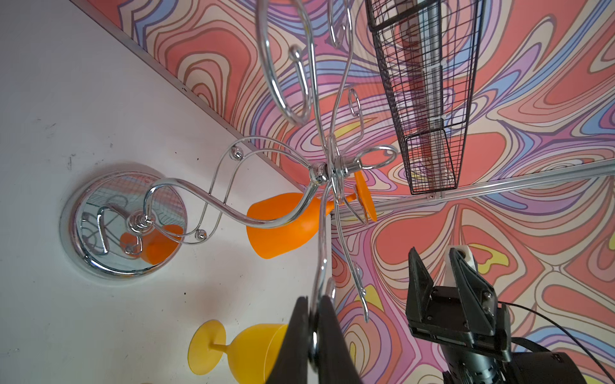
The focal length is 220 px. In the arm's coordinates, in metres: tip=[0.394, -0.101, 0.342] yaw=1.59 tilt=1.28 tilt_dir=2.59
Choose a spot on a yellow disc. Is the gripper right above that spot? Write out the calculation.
Yellow disc: at (203, 357)
Where the gripper would land: (43, 311)
Offset right in the picture ≈ 0.215 m
Offset up in the picture ≈ -0.070 m
Picture right, in the arm's axes = (cos(yaw), sin(yaw)) = (cos(1.59), sin(1.59)) = (-0.019, 1.000)
Picture up, in the arm's axes = (-sin(yaw), cos(yaw)) = (-1.000, -0.019)
Move = offset right · picture right + offset up · picture up = 0.215 · (-0.019, 1.000) + (-0.070) · (-1.000, -0.019) = (0.066, 0.216) m
Target = tip + move = (0.394, -0.101) + (0.066, 0.216) = (0.460, 0.115) m
Distance to move = √(0.066² + 0.216²) = 0.226 m
Lined up (within 0.02 m)? 0.226 ≥ 0.02, so no
